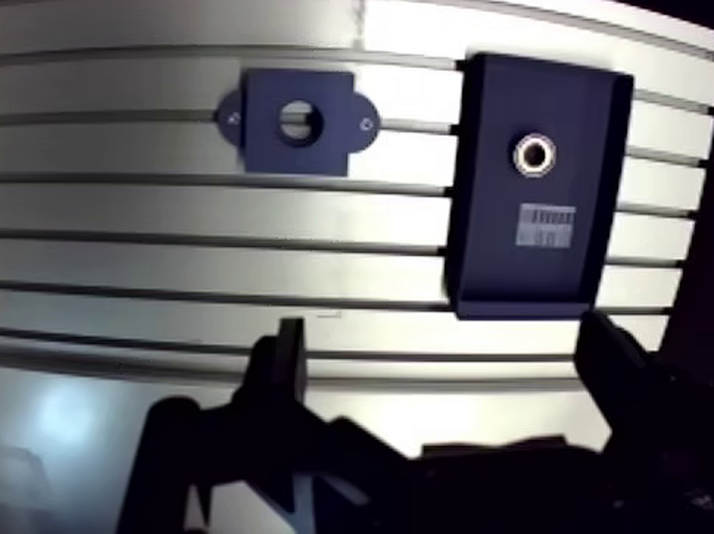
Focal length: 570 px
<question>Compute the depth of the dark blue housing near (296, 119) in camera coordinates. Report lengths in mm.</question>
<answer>413</answer>
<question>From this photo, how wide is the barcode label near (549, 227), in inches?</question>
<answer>1.4</answer>
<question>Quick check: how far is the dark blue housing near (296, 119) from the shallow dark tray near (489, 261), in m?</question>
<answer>0.192</answer>
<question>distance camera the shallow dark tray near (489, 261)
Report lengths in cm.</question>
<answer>45.4</answer>
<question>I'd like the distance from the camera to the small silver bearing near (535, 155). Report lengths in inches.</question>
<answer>16.6</answer>
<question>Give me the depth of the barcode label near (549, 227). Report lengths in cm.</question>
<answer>44.6</answer>
